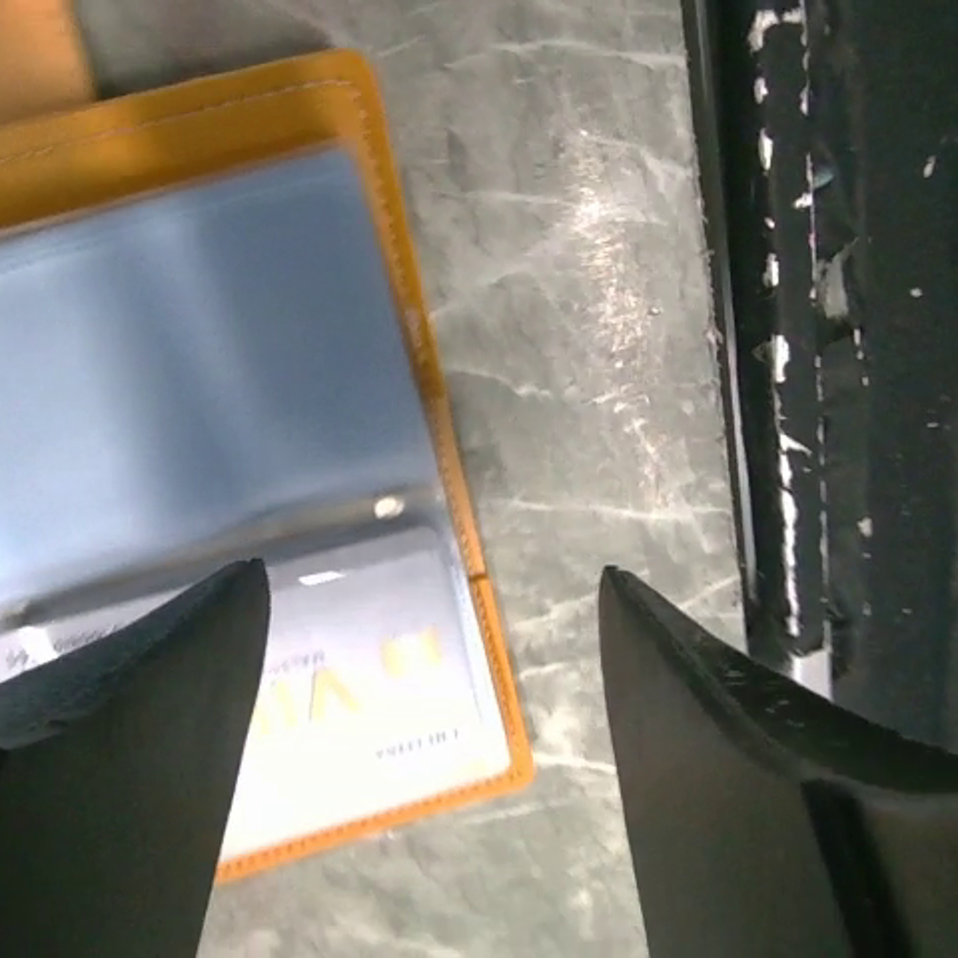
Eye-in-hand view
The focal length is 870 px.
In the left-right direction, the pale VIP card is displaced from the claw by 0.5in left.
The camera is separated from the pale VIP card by 7.0in.
